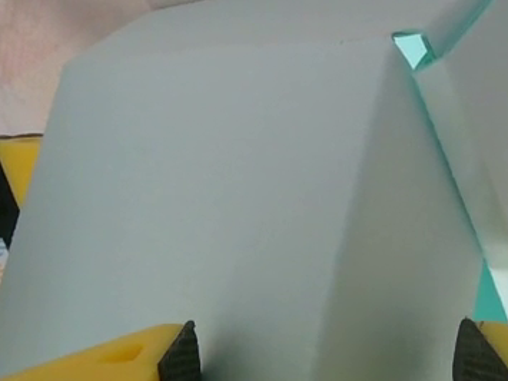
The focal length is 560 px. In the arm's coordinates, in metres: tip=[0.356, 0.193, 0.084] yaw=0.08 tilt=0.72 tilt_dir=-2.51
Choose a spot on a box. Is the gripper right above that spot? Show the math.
Box: pixel (266, 166)
Where the gripper would land: (325, 351)
Offset right in the picture ~ -0.023 m
Offset up in the picture ~ 0.019 m
Picture right, in the arm's axes = (cos(yaw), sin(yaw)) = (cos(0.08), sin(0.08)) = (0.997, 0.080)
Picture up, in the arm's axes = (-sin(yaw), cos(yaw)) = (-0.080, 0.997)
Move = offset right * picture right + offset up * picture up = -0.023 * (0.997, 0.080) + 0.019 * (-0.080, 0.997) = (-0.024, 0.017) m
Target = tip + move = (0.356, 0.193) + (-0.024, 0.017) = (0.332, 0.210) m
Distance to move = sqrt((-0.024)**2 + 0.017**2) = 0.029 m
Lined up (within 0.02 m)? 0.029 >= 0.02, so no
